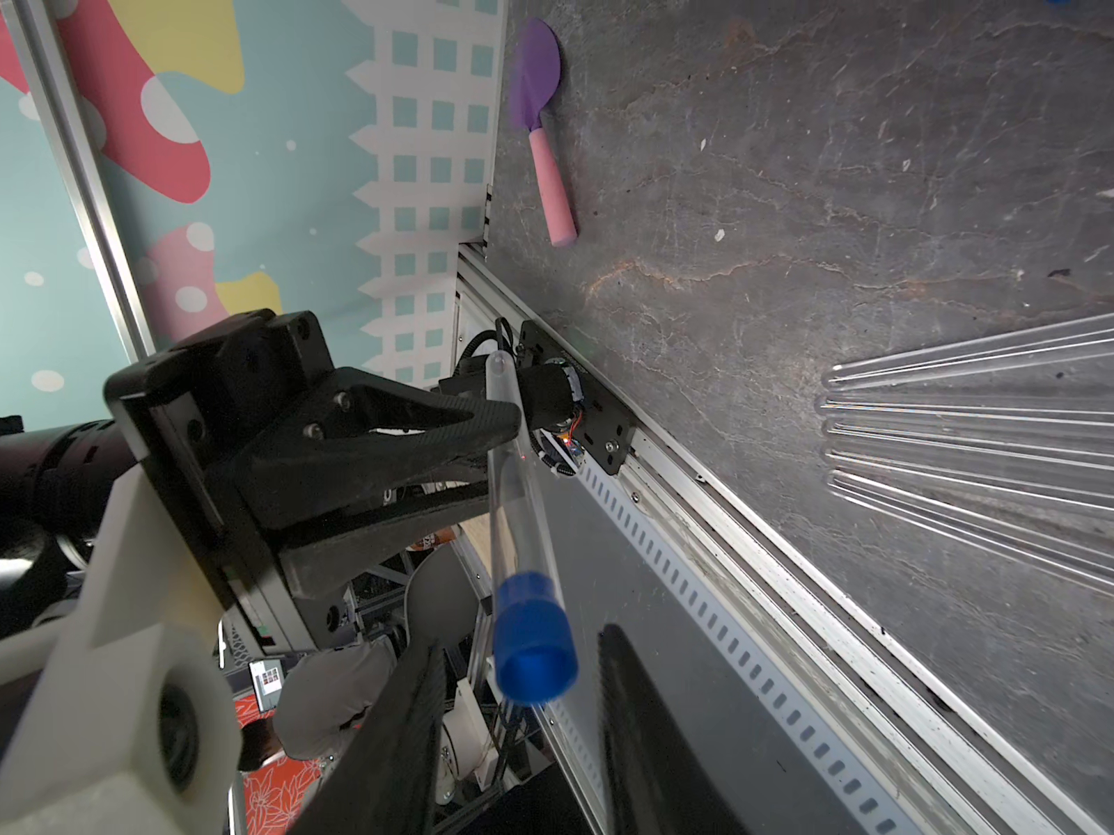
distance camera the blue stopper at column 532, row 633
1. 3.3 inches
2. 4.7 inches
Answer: 1.
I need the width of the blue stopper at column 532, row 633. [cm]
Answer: 1.4 centimetres
